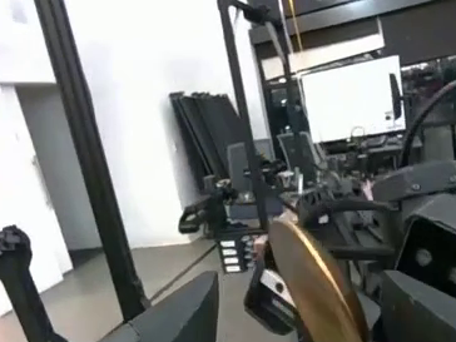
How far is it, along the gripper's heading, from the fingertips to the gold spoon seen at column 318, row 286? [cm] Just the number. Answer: 2.1
